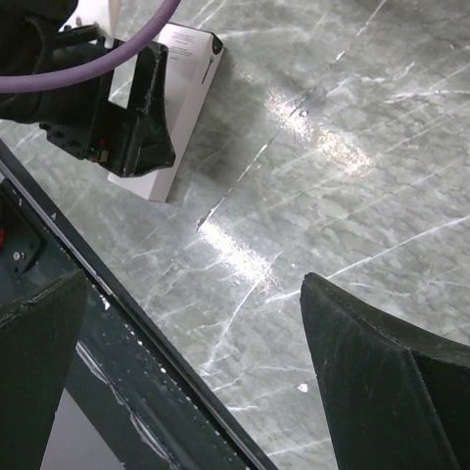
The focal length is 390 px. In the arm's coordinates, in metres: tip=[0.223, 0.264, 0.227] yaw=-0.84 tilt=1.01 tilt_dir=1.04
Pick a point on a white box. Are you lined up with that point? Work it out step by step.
White box: pixel (195, 51)
Spot straight below the gripper: (306, 267)
Gap right in the picture ≈ -0.093 m
Gap up in the picture ≈ 0.205 m
Picture right, in the arm's axes = (cos(yaw), sin(yaw)) = (cos(-0.84), sin(-0.84)) = (0.667, -0.745)
Picture up, in the arm's axes = (-sin(yaw), cos(yaw)) = (0.745, 0.667)
Move = gap right × picture right + gap up × picture up = -0.093 × (0.667, -0.745) + 0.205 × (0.745, 0.667) = (0.091, 0.206) m
Goal = tip + move = (0.223, 0.264) + (0.091, 0.206) = (0.314, 0.470) m
Distance to move = √(0.091² + 0.206²) = 0.225 m
Lined up (within 0.02 m)? 0.225 ≥ 0.02, so no
